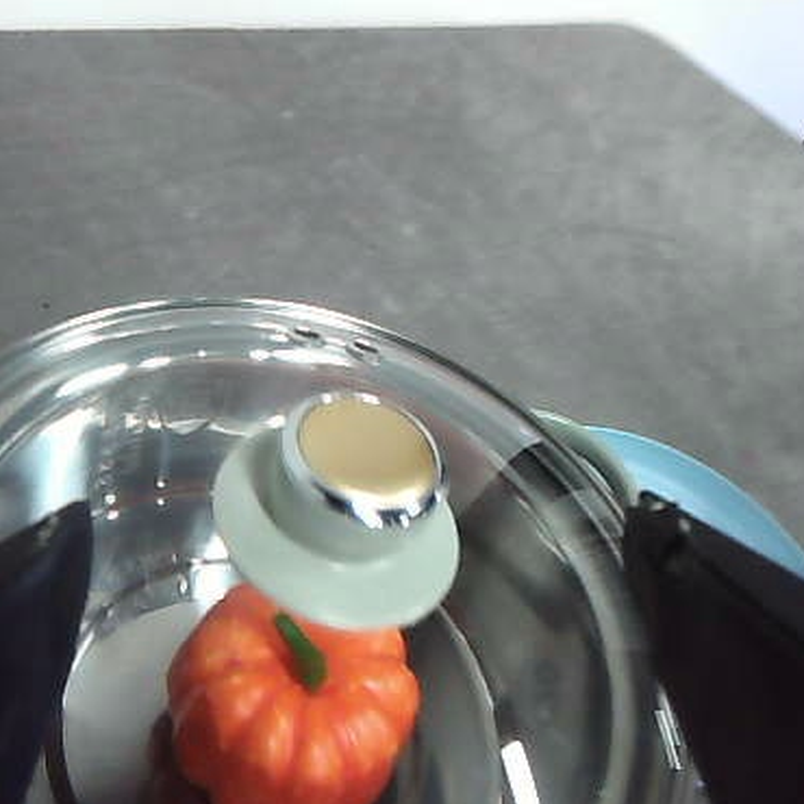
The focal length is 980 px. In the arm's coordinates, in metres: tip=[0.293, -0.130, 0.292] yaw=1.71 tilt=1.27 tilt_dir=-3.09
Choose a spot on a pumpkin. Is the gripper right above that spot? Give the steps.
Pumpkin: at (294, 713)
Where the gripper would land: below the picture
Error right in the picture: about 0.025 m
Error up in the picture: about 0.076 m
Picture right, in the arm's axes = (cos(yaw), sin(yaw)) = (cos(1.71), sin(1.71)) = (-0.139, 0.990)
Picture up, in the arm's axes = (-sin(yaw), cos(yaw)) = (-0.990, -0.139)
Move = error right * picture right + error up * picture up = 0.025 * (-0.139, 0.990) + 0.076 * (-0.990, -0.139) = (-0.079, 0.014) m
Target = tip + move = (0.293, -0.130) + (-0.079, 0.014) = (0.214, -0.116) m
Length of the move = sqrt((-0.079)^2 + 0.014^2) = 0.080 m
Lined up (within 0.02 m)? 0.080 >= 0.02, so no
